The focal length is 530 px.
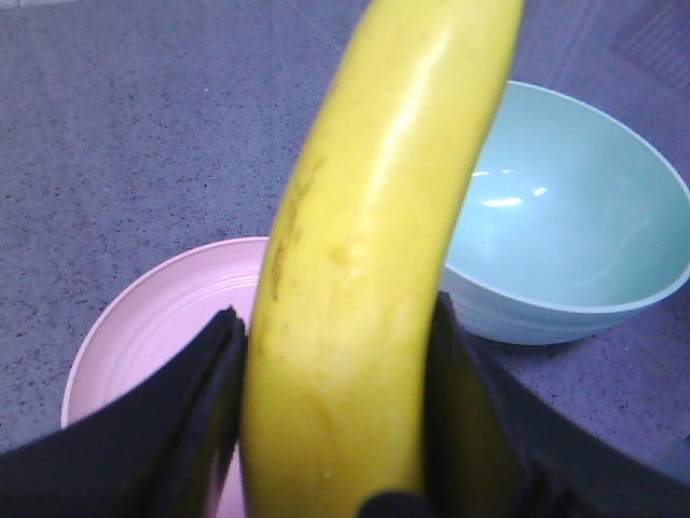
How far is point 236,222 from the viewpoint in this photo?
1.276 feet

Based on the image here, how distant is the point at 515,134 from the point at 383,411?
338 mm

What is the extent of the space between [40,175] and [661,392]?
17.86 inches

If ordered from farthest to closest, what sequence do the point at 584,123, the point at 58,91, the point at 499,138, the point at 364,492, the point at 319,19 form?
the point at 319,19 > the point at 58,91 > the point at 499,138 > the point at 584,123 > the point at 364,492

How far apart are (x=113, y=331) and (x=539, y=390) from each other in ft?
0.835

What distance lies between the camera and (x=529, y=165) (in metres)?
0.403

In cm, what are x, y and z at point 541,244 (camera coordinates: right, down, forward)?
(14.4, 0.7, 39.0)

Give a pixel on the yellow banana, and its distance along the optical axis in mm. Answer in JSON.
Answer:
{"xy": [377, 247], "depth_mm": 102}

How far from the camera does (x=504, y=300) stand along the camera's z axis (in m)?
0.254

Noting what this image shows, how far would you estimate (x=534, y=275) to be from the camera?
380mm

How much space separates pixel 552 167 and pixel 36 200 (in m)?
0.375

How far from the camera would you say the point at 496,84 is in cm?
11.8

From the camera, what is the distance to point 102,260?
0.351m

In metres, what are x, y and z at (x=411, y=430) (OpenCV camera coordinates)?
(0.013, 0.038, 0.105)

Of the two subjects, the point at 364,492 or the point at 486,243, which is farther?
the point at 486,243

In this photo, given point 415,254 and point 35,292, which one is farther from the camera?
point 35,292

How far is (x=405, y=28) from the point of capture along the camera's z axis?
0.369 ft

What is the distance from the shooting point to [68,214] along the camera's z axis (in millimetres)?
373
